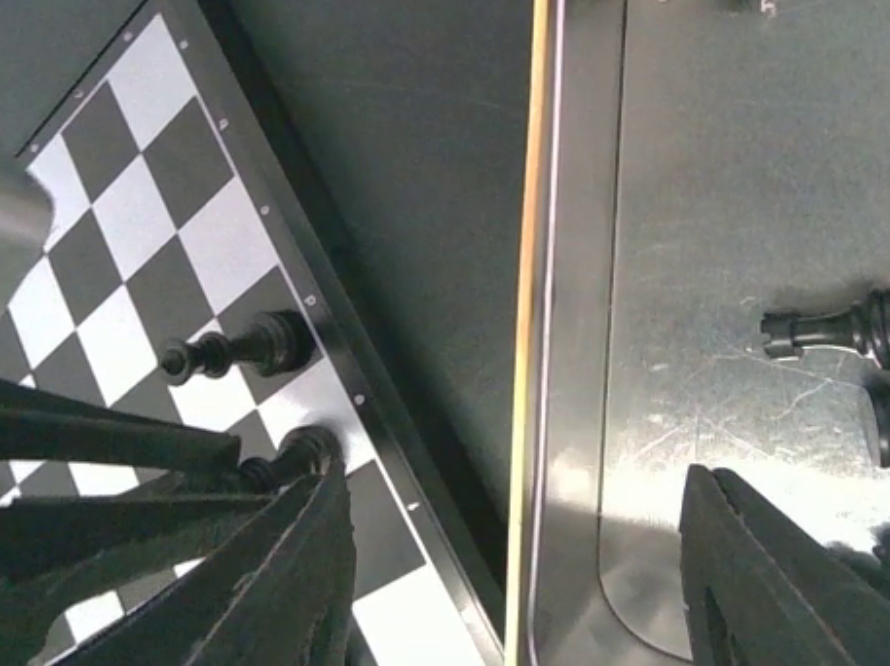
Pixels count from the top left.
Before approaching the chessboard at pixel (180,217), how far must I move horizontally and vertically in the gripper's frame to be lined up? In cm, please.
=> left by 10.6 centimetres, down by 2.6 centimetres
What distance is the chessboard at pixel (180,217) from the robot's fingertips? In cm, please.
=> approximately 18.6 centimetres
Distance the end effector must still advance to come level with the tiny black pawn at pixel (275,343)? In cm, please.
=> approximately 11.2 centimetres
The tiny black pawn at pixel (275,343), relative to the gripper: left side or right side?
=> left
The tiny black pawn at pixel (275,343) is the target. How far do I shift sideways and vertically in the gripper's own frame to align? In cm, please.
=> left by 6.8 centimetres, down by 4.9 centimetres
